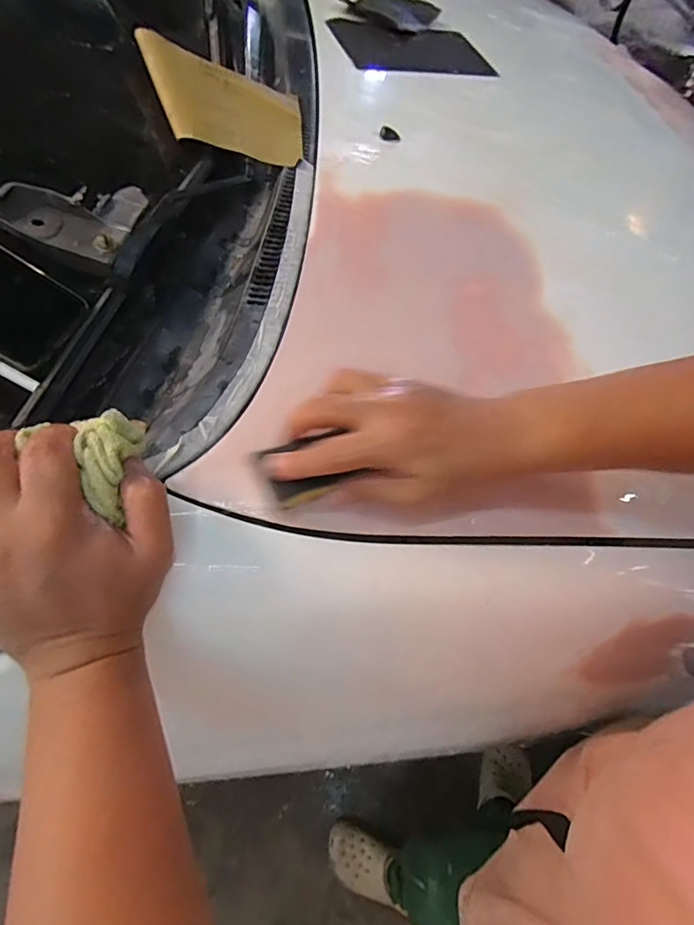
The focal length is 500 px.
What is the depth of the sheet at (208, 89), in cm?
53.1
